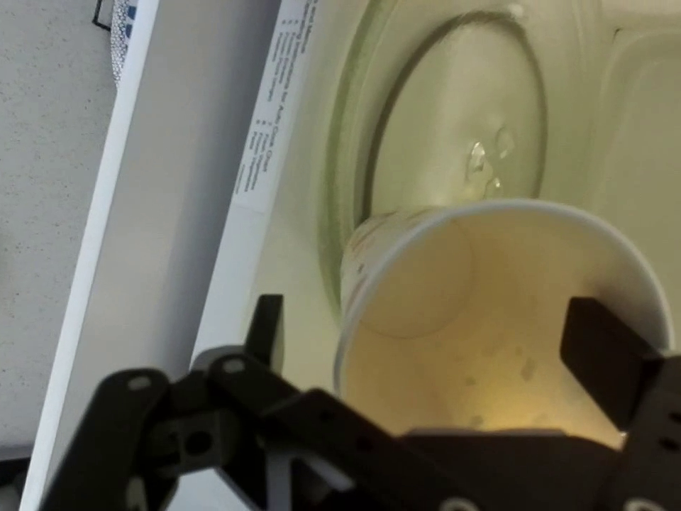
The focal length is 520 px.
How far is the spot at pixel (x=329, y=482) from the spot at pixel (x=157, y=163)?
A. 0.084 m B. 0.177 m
B.
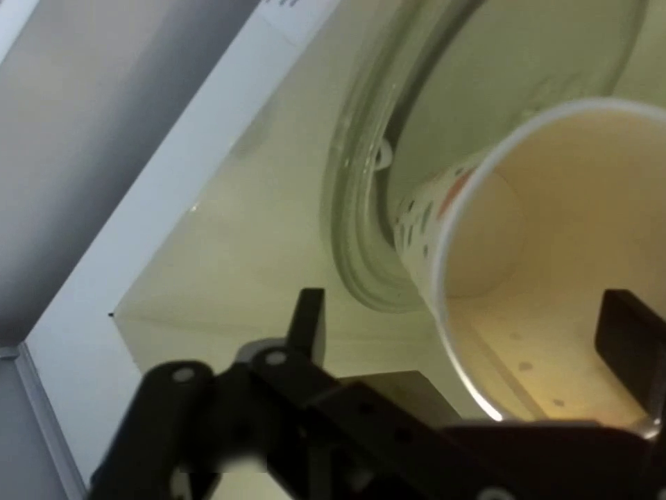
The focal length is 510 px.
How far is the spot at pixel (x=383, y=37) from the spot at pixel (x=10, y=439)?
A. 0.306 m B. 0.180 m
B.
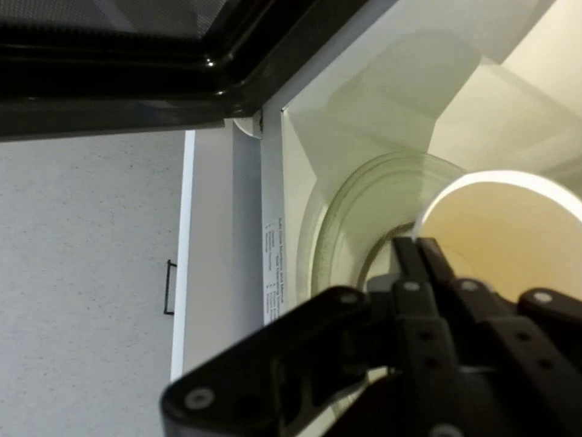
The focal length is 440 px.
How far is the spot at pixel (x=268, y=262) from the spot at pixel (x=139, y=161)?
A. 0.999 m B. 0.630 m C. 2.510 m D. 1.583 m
B.
